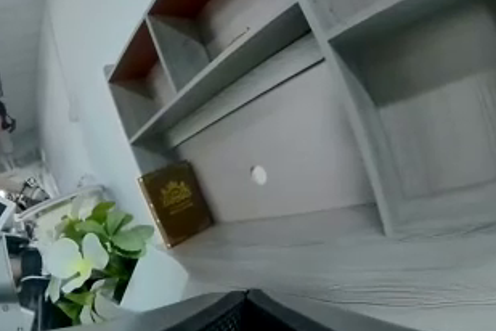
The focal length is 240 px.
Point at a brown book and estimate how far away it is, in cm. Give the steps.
Position in the image: (170, 188)
Edges: (152, 213), (201, 193)
Apparent size = √((201 - 152)² + (213 - 193)²) = 53 px
Real size ≈ 15.7 cm
Depth = focal length × real size / apparent size = 240 × 15.7 / 53 = 71.1 cm
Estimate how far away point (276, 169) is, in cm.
53.8
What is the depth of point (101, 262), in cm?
16.9
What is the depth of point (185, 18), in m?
0.523
